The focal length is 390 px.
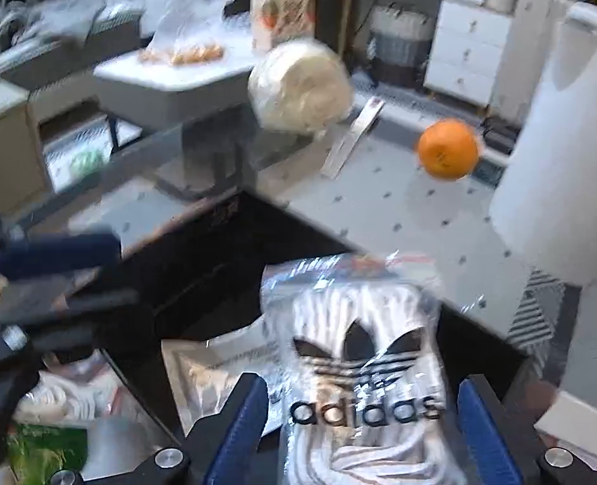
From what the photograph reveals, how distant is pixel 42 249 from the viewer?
0.134 metres

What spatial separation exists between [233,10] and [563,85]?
4.155 ft

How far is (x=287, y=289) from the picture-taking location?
14.7cm

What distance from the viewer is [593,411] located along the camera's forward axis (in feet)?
0.593

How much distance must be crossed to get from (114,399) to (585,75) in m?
0.372

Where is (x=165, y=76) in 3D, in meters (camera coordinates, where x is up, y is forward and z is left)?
(0.449, 0.938, 0.370)

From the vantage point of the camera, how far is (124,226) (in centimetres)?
31.6

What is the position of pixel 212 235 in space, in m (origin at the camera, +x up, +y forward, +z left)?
(0.004, 0.213, 0.048)

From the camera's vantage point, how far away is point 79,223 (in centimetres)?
32.2

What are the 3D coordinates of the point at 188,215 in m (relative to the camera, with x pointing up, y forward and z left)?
(0.014, 0.196, 0.057)

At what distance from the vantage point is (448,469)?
89mm

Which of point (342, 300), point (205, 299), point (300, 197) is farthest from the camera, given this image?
point (300, 197)

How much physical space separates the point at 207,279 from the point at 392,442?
15.4 cm

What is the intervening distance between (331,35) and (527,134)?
2160 mm

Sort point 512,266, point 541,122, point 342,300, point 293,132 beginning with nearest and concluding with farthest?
1. point 342,300
2. point 541,122
3. point 512,266
4. point 293,132

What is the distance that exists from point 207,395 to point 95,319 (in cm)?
8.8

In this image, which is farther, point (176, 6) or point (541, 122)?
point (176, 6)

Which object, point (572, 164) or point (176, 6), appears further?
point (176, 6)

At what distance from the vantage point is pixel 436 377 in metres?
0.109

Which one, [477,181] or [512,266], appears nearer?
[512,266]

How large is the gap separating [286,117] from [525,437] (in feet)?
1.347

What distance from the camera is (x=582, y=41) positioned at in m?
0.194

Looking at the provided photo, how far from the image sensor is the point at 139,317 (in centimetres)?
12.1
